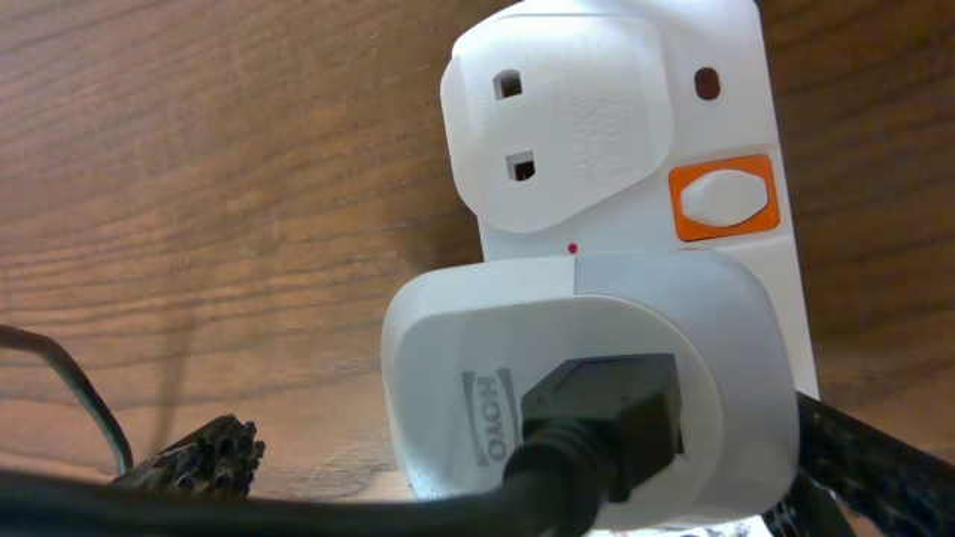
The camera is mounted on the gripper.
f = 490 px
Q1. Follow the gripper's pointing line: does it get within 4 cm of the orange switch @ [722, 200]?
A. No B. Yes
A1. A

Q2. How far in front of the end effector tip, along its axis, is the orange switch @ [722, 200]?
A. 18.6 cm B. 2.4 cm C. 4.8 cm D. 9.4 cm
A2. B

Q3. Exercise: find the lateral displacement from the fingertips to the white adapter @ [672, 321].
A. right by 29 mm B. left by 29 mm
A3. A

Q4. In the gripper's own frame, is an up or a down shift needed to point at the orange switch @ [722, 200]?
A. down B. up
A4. B

